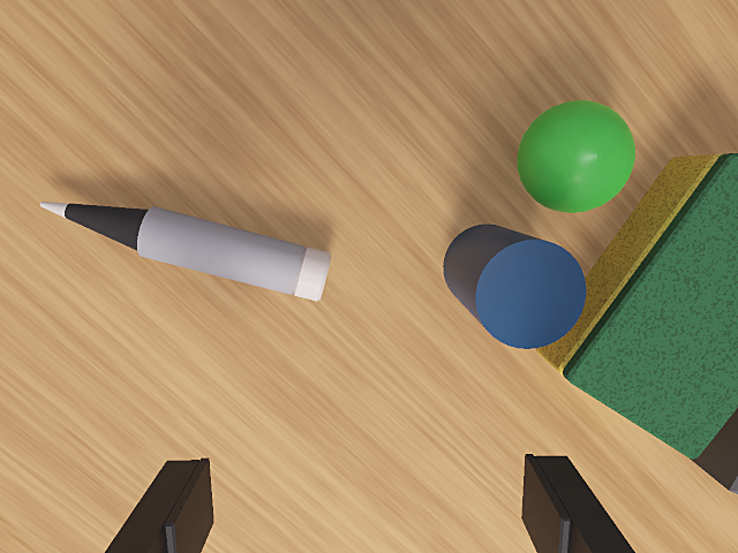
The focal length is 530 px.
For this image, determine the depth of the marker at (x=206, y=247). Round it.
Approximately 17 cm.

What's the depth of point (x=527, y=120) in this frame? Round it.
It's about 18 cm away.

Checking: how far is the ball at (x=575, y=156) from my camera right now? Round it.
It's roughly 15 cm from the lens.

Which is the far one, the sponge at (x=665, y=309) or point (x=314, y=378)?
Point (x=314, y=378), by depth.

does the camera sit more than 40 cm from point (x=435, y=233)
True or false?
False

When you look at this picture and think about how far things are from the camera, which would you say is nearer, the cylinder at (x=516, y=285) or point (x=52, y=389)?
The cylinder at (x=516, y=285) is closer to the camera.

